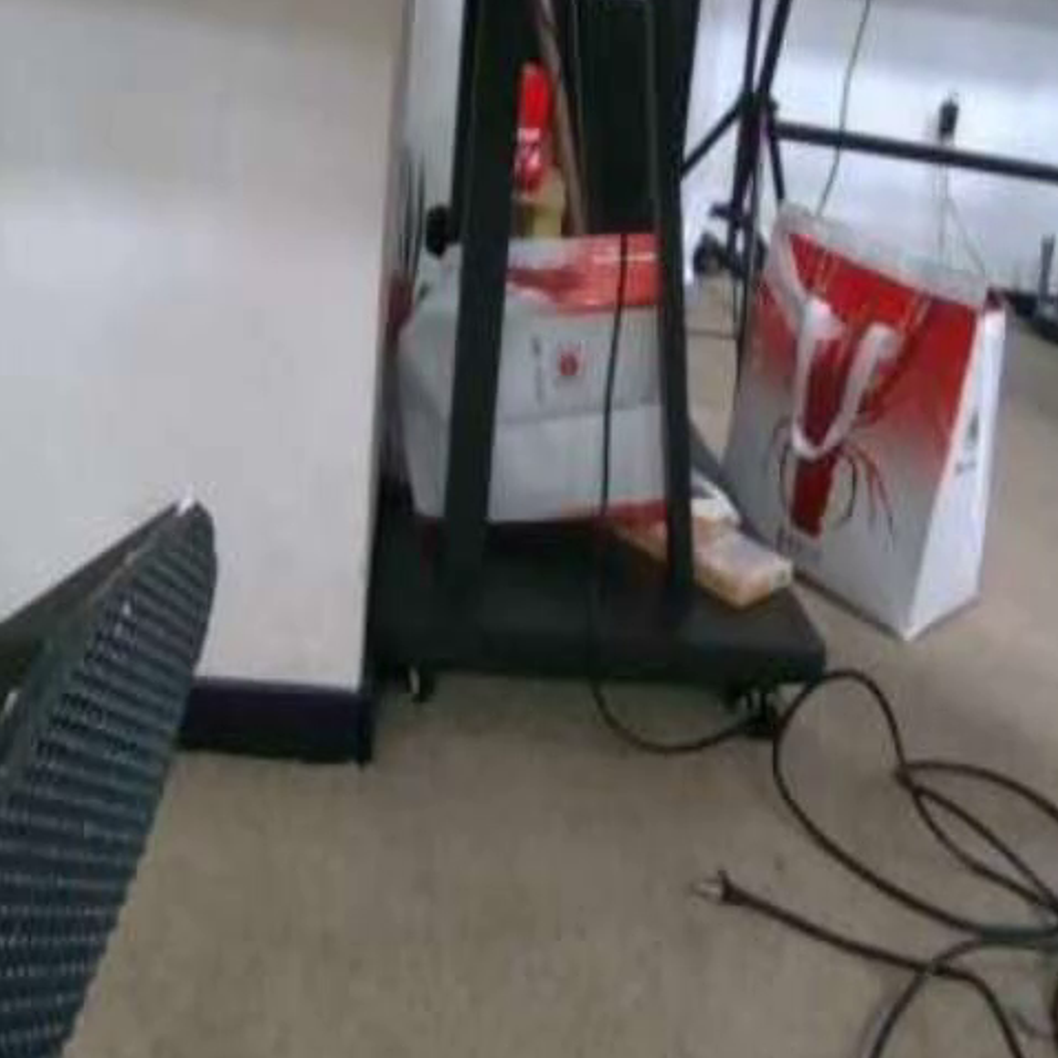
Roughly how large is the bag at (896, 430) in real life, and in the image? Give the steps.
Actual size ≈ 29.8 cm
Opposite edges: (736, 402), (993, 447)
Size in pixels = √((993 − 736)² + (447 − 402)²) = 261 px
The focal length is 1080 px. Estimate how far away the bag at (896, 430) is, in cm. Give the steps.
Depth = focal length × actual size / size in pixels = 1080 × 29.8 / 261 = 123.3 cm
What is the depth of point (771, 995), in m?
0.724
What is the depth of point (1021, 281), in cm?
301.2
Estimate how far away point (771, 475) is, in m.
1.294
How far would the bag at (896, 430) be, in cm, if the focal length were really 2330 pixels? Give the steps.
Depth = focal length × actual size / size in pixels = 2330 × 29.8 / 261 = 266.0 cm
